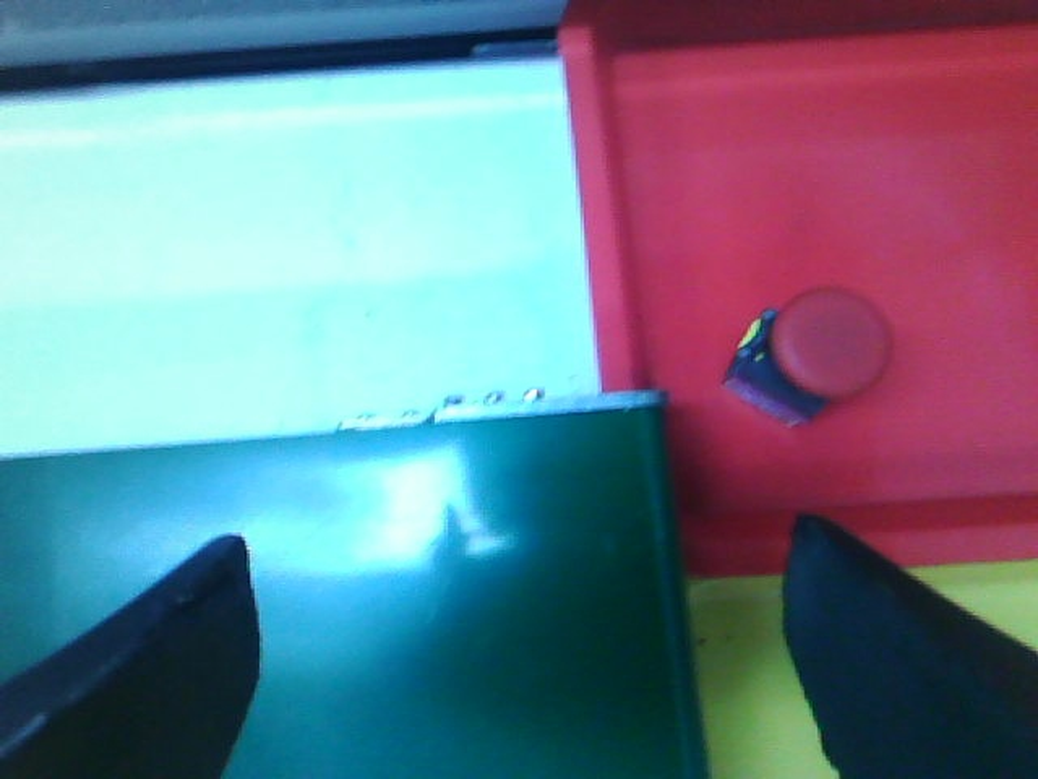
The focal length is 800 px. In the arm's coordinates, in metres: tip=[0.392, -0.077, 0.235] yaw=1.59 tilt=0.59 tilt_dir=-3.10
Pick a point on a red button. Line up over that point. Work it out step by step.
Red button: at (831, 336)
Spot straight below the gripper: (540, 571)
Offset right in the picture ~ 0.096 m
Offset up in the picture ~ 0.072 m
Picture right, in the arm's axes = (cos(yaw), sin(yaw)) = (cos(1.59), sin(1.59)) = (-0.019, 1.000)
Picture up, in the arm's axes = (-sin(yaw), cos(yaw)) = (-1.000, -0.019)
Move = offset right * picture right + offset up * picture up = 0.096 * (-0.019, 1.000) + 0.072 * (-1.000, -0.019) = (-0.074, 0.095) m
New position = tip + move = (0.392, -0.077) + (-0.074, 0.095) = (0.318, 0.018) m
Length of the move = sqrt((-0.074)**2 + 0.095**2) = 0.120 m
Lined up to begin with (within 0.02 m)? 0.120 >= 0.02, so no
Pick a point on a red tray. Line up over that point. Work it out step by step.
Red tray: at (772, 153)
Spot straight below the gripper: (540, 571)
Offset right in the picture ~ 0.108 m
Offset up in the picture ~ 0.178 m
Picture right, in the arm's axes = (cos(yaw), sin(yaw)) = (cos(1.59), sin(1.59)) = (-0.019, 1.000)
Picture up, in the arm's axes = (-sin(yaw), cos(yaw)) = (-1.000, -0.019)
Move = offset right * picture right + offset up * picture up = 0.108 * (-0.019, 1.000) + 0.178 * (-1.000, -0.019) = (-0.180, 0.105) m
New position = tip + move = (0.392, -0.077) + (-0.180, 0.105) = (0.212, 0.028) m
Length of the move = sqrt((-0.180)**2 + 0.105**2) = 0.208 m
Lined up to begin with (within 0.02 m)? 0.208 >= 0.02, so no
